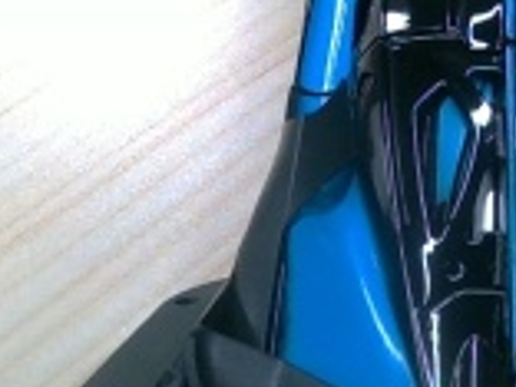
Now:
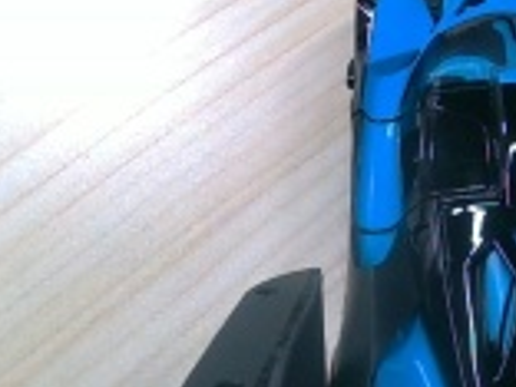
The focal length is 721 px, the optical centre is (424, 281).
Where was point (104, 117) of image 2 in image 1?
[50, 19]
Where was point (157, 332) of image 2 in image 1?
[91, 249]
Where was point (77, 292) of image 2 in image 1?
[3, 205]
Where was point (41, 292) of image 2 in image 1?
out of view
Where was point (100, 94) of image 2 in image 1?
out of view
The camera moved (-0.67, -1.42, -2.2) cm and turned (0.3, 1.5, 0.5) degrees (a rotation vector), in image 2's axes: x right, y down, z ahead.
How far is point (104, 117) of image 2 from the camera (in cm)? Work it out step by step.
Same point in image 1: (50, 19)
Lens distortion: small
With the camera's turn undone = (50, 19) rotated by (-0.3, -1.5, -0.5) degrees = (24, 23)
Parallax in y = 23 - 117 = -94 px
Pixels from centre = 23 - 281 = -258 px
Depth = (focal length * move down - pixels from centre * move ahead) / parallax = (721 * (-1.42) - (-258) * (-2.2)) / (-94) = (-1023.82 - 567.6) / (-94) = -1591.42 / (-94) = 16.9 cm
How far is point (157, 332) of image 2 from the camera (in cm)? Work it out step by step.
Same point in image 1: (91, 249)
Lens distortion: small
With the camera's turn undone = (91, 249) rotated by (-0.3, -1.5, -0.5) degrees = (68, 255)
Parallax in x = 68 - 157 = -89 px
Pixels from centre = 68 - 424 = -356 px
Depth = (focal length * move right - pixels from centre * move ahead) / parallax = (721 * (-0.67) - (-356) * (-2.2)) / (-89) = (-483.07 - 783.2) / (-89) = -1266.27 / (-89) = 14.2 cm
